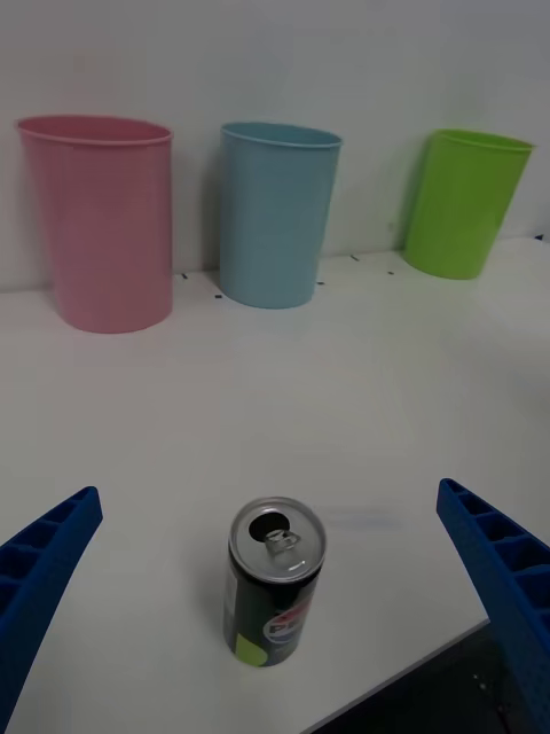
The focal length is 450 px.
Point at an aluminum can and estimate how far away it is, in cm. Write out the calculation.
Location: (275, 579)
Endpoints: (226, 578), (315, 585)
Size in the image = sqrt((315 - 226)^2 + (585 - 578)^2) = 89 px
Physical size ≈ 4.8 cm
Depth = focal length * physical size / size in the image = 450 * 4.8 / 89 = 24.3 cm
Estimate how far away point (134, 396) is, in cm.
47.6
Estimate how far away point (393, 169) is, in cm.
79.8
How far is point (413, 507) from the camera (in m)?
0.387
